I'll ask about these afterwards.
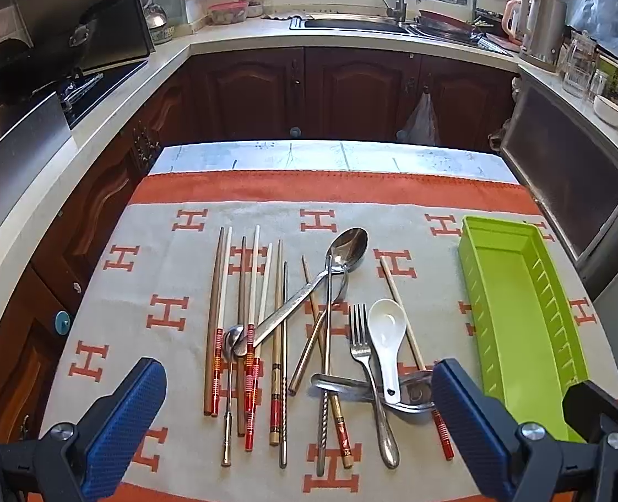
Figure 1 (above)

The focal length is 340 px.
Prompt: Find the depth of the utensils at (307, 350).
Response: About 313mm

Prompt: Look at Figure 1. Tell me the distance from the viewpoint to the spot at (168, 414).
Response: About 268mm

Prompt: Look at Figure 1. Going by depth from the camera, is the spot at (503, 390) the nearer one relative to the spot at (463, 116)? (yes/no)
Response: Yes

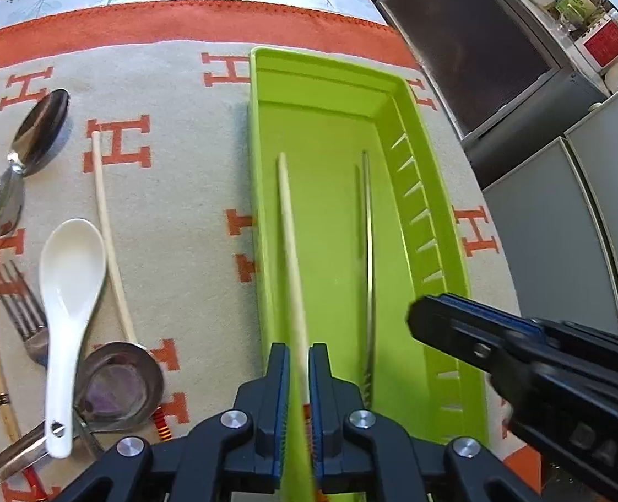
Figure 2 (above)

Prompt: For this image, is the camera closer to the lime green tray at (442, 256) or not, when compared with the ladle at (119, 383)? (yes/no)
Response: No

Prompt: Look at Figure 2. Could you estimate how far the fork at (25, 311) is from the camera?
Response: About 136mm

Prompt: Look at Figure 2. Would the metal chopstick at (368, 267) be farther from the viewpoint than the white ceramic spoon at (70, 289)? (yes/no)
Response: Yes

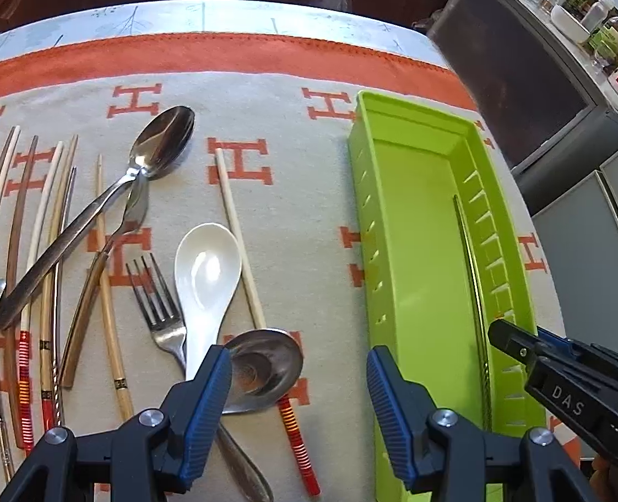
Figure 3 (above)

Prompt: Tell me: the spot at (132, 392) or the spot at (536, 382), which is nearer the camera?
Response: The spot at (536, 382)

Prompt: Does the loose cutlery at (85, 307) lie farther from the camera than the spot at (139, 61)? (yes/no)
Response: No

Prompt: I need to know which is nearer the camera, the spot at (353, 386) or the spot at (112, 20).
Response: The spot at (353, 386)

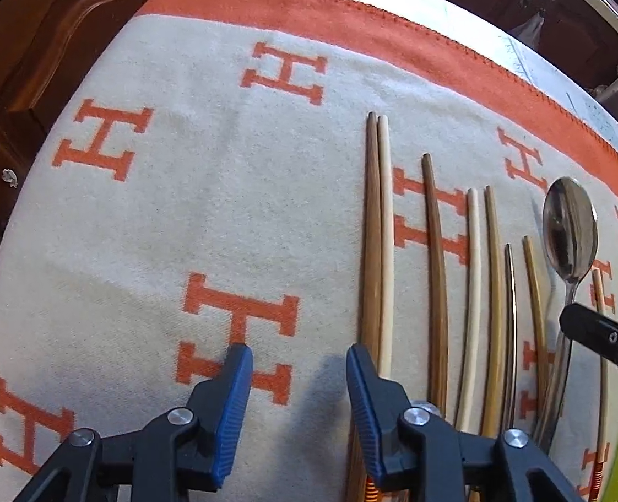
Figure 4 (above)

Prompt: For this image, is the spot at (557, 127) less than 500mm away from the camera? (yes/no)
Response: Yes

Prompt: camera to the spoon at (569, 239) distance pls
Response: About 157mm

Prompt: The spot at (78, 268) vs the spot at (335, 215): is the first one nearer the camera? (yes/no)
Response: Yes

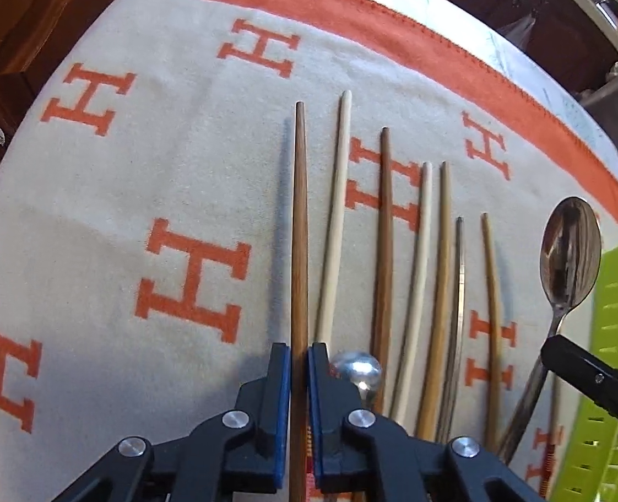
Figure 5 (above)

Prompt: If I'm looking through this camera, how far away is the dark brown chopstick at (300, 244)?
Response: About 149mm

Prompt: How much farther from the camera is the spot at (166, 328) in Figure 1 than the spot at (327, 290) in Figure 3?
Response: 113mm

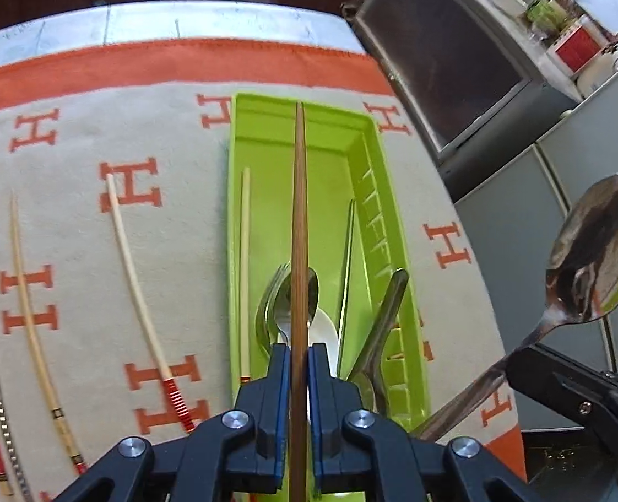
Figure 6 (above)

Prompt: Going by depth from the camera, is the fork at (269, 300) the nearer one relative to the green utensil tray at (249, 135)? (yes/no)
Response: Yes

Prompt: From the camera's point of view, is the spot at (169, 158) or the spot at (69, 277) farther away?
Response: The spot at (169, 158)

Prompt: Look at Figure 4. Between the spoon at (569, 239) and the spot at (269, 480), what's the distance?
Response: About 200mm

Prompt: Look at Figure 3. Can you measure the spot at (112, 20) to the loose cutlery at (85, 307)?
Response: About 356mm

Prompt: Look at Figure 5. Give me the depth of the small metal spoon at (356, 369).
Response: About 144mm

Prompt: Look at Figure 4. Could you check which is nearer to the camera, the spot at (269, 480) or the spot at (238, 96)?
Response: The spot at (269, 480)

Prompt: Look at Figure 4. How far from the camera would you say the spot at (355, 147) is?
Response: About 167mm

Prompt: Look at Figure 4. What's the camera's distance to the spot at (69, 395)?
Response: About 102mm

